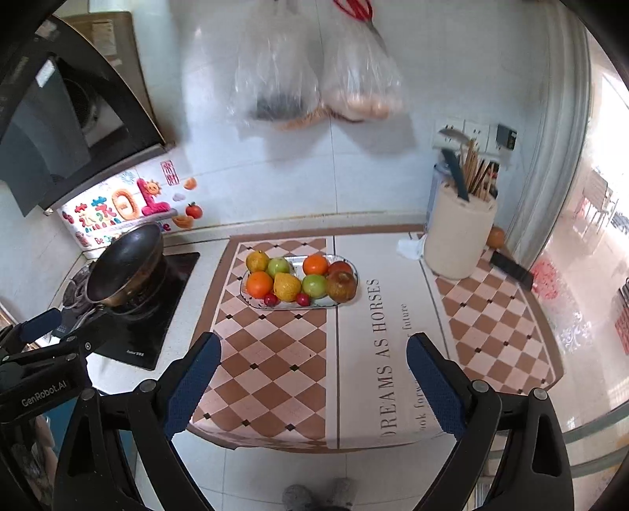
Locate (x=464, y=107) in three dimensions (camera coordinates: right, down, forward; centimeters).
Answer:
(38.5, -40.3, 42.5)

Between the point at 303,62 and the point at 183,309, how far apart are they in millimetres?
641

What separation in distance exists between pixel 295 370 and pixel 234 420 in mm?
157

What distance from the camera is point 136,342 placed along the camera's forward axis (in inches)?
19.57

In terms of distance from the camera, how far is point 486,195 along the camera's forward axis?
1.431 feet

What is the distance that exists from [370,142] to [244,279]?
463 mm

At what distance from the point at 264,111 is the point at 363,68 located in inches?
8.19

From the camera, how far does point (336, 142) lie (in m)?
0.542

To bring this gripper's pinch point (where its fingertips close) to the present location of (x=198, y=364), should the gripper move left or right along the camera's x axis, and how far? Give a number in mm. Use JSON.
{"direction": "left", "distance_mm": 51}

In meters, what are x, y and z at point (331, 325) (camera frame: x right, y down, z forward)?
(0.039, 0.124, 0.501)

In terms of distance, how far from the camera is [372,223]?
2.327 ft

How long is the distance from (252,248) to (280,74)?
489 mm

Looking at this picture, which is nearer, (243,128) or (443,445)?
(243,128)

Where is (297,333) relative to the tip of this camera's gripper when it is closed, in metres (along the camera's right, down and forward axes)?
(-0.034, 0.103, 0.366)

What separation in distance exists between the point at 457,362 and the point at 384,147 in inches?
20.68

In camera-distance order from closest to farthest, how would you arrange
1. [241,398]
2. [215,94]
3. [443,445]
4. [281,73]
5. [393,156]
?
[281,73] → [241,398] → [215,94] → [393,156] → [443,445]

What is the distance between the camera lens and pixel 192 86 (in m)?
0.410

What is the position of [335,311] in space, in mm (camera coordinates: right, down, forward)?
(49, 96, 524)

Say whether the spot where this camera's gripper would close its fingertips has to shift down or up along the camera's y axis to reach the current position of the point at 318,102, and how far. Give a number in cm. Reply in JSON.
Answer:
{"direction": "up", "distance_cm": 38.3}

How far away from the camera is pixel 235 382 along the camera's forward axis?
16.81 inches

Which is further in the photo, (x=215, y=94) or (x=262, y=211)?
(x=262, y=211)

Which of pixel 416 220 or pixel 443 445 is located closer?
pixel 416 220

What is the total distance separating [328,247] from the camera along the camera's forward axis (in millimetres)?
670

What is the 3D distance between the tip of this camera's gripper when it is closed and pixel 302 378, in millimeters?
344

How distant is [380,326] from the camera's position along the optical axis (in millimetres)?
486

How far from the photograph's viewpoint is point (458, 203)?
42.7cm

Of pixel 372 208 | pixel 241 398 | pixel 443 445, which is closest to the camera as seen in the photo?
pixel 241 398
